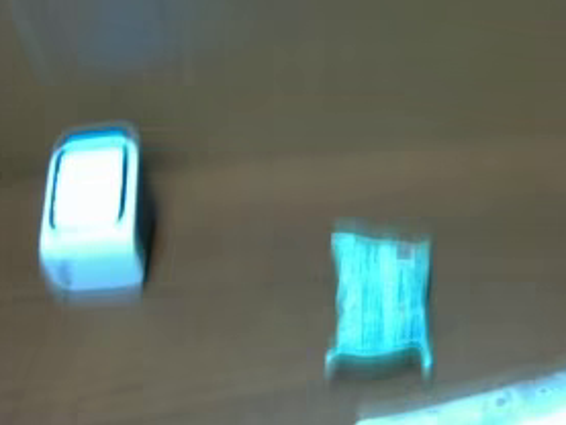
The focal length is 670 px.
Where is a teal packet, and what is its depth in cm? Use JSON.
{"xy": [381, 340], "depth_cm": 50.4}
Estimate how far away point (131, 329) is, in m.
0.58
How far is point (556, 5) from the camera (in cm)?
57.4
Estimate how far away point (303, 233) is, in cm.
62.8
